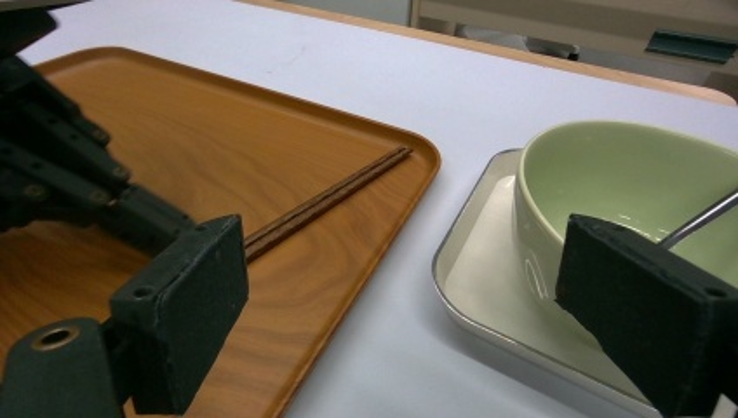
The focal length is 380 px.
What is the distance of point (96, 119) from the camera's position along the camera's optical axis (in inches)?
11.78

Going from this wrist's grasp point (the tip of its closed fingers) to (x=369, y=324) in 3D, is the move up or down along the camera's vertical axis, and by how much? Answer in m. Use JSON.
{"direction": "down", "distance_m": 0.047}

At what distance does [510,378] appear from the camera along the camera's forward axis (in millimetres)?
163

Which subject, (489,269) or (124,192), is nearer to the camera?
(124,192)

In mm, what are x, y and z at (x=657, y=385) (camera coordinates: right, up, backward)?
(55, -33, -71)

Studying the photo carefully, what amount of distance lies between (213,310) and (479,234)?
0.573 ft

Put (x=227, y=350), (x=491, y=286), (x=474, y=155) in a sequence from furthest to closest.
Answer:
(x=474, y=155) > (x=491, y=286) > (x=227, y=350)

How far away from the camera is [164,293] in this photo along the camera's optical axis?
0.205 feet

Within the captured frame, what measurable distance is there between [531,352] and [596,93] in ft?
1.011

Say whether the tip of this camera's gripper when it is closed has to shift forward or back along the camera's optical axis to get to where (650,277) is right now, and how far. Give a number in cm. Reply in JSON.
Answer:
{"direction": "back", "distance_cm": 4.2}

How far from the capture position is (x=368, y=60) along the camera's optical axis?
0.406 m

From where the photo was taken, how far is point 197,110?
314 millimetres

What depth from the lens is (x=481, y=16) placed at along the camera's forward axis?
1324 millimetres

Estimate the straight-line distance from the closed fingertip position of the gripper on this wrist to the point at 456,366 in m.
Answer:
0.087

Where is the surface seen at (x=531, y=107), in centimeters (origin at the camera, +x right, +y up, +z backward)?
(14.8, 9.3, -33.8)

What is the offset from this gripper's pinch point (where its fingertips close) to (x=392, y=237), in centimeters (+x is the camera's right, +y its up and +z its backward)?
(0.5, -0.7, -9.2)

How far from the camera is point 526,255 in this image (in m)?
0.159

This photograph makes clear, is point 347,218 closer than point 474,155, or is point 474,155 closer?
point 347,218

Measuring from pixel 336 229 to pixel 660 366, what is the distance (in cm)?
16.8

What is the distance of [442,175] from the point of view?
0.870ft

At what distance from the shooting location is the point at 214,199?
235mm

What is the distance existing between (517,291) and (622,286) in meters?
0.122

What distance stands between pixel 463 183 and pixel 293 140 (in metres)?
0.130

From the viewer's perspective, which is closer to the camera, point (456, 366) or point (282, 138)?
point (456, 366)

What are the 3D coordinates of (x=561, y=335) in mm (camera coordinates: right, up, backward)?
(91, -59, -176)

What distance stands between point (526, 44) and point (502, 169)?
170.2cm

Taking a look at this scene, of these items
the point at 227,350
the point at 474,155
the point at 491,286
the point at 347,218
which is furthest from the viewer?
the point at 474,155
